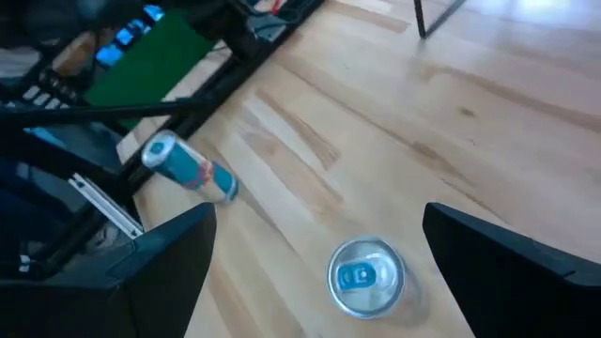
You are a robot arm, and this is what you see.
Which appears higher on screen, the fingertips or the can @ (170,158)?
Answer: The can @ (170,158)
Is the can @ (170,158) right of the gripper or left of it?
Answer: Left
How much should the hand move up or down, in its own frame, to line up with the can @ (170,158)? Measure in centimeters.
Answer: 6.2 cm down
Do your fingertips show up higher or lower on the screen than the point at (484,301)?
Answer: Higher
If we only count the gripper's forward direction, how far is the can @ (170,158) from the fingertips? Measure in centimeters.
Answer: 25.1 cm
